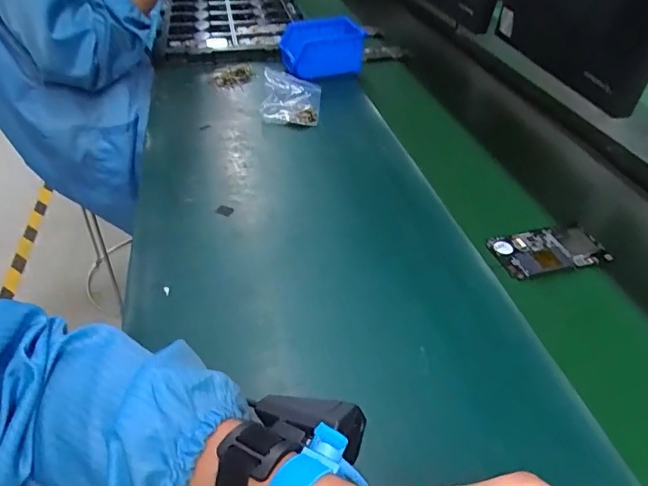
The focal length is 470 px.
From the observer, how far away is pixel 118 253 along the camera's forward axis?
1.465 metres

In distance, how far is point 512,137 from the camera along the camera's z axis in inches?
38.55

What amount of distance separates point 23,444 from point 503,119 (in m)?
1.015

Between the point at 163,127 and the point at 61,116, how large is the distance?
13.48 inches

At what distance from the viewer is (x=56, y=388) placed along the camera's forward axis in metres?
0.308

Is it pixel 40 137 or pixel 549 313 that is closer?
pixel 549 313

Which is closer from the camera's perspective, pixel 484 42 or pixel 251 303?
pixel 251 303

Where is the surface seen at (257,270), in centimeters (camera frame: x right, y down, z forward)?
(-6.9, 2.8, 48.1)

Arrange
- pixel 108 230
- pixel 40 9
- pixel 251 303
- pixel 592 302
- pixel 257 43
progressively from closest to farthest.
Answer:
pixel 251 303 → pixel 592 302 → pixel 40 9 → pixel 257 43 → pixel 108 230

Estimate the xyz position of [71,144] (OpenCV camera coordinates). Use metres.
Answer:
(-0.500, -0.195, 0.928)

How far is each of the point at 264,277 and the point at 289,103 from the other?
1.224 ft

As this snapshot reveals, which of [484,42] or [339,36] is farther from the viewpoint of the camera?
[484,42]

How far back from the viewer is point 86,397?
0.975 feet

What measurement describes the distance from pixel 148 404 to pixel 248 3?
1186 millimetres

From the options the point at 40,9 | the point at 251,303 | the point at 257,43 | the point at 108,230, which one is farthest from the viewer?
the point at 108,230

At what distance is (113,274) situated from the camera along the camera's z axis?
4.808 feet

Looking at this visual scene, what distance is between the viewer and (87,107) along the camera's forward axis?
3.135 feet

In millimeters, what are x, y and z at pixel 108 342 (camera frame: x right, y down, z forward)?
(-151, 70, 329)

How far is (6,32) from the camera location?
0.880 m

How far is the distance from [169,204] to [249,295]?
0.197 metres

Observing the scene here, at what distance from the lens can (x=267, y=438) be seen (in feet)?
0.844

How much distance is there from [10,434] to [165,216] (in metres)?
0.312

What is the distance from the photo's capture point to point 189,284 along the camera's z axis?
47.5 cm
